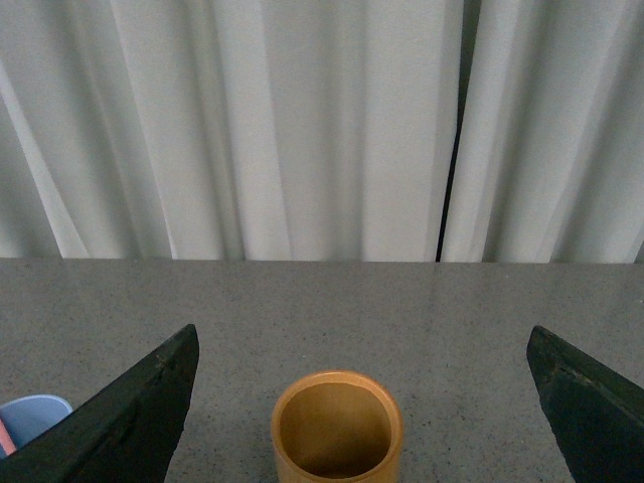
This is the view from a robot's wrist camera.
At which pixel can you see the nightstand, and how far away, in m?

I'd need a view that shows the nightstand, and this one doesn't.

Which is further into the scene, point column 182, row 107 or the blue cup?

point column 182, row 107

Find any holder and give the pixel.

column 337, row 428

